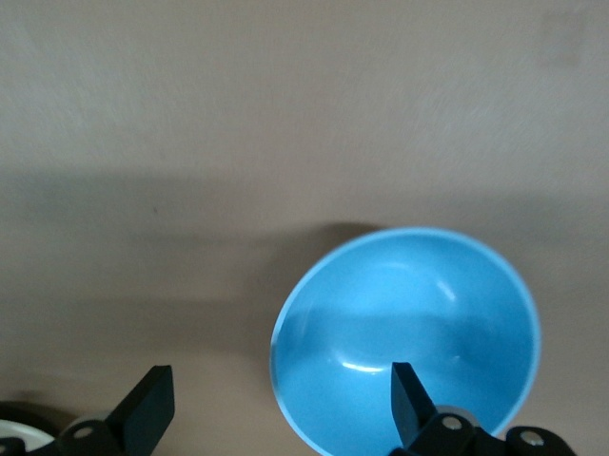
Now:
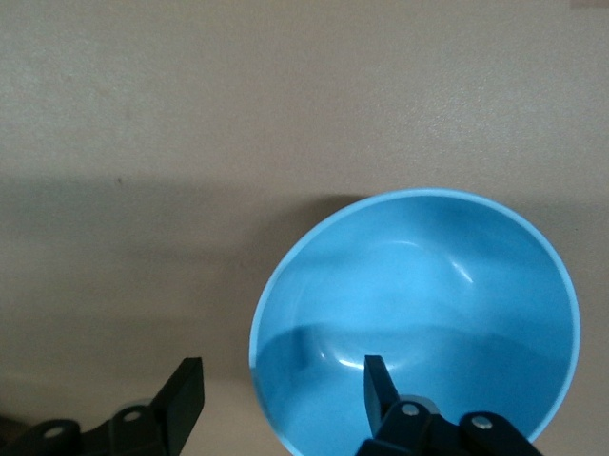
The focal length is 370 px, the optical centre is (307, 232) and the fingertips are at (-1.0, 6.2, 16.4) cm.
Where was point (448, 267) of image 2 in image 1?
[434, 285]
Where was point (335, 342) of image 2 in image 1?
[338, 346]
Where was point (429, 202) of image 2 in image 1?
[417, 237]
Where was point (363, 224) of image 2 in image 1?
[366, 253]
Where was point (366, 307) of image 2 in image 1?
[366, 317]
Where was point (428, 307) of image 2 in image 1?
[418, 316]
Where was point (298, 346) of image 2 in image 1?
[307, 350]
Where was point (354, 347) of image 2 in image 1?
[354, 350]
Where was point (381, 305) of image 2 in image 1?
[378, 315]
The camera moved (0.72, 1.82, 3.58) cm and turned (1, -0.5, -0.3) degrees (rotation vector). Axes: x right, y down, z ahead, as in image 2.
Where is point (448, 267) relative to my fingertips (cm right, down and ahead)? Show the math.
Same point in image 1: (434, 285)
Lens distortion: small
Without the rotation = (434, 285) rotated by (-1, 0.5, 0.3) degrees = (438, 292)
Disparity in y = 292 - 267 = 25 px
Pixels from centre = 292 - 232 = 60 px
Depth = (focal length × move down - pixels from centre × move ahead) / disparity = (370 × 1.82 - 60 × 3.58) / 25 = (673.4 - 214.8) / 25 = 458.6 / 25 = 18.3 cm
Right of the camera = (x - centre x) × depth / focal length = (448 - 307) × 18.3 / 370 = 7.0 cm
Down from the camera = (y - centre y) × depth / focal length = (267 - 232) × 18.3 / 370 = 1.7 cm
From the fingertips = (right, down, depth) - fingertips = (7.0, 1.7, 18.3) - (-1.0, 6.2, 16.4) = (8.0, -4.5, 1.9) cm
Is that point where the fingertips would close? no
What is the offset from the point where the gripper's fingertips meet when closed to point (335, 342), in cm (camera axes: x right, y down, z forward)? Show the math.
Same point in image 1: (338, 346)
Lens distortion: small, but the point shifts too little to triangulate reliably
Depth by eye ≈ 19.7 cm
Right of the camera = (x - centre x) × depth / focal length = (335 - 307) × 19.7 / 370 = 1.5 cm
Down from the camera = (y - centre y) × depth / focal length = (342 - 232) × 19.7 / 370 = 5.9 cm
From the fingertips = (right, down, depth) - fingertips = (1.5, 5.9, 19.7) - (-1.0, 6.2, 16.4) = (2.5, -0.3, 3.3) cm
Is that point where the fingertips would close? no
